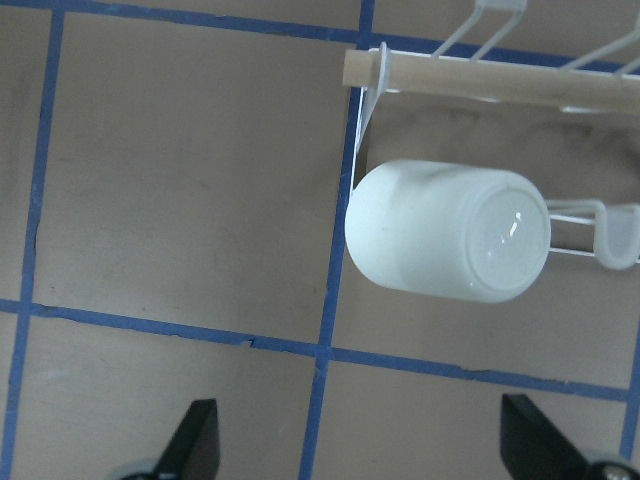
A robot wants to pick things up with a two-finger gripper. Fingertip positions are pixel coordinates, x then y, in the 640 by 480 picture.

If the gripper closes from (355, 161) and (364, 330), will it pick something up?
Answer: No

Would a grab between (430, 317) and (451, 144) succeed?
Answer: Yes

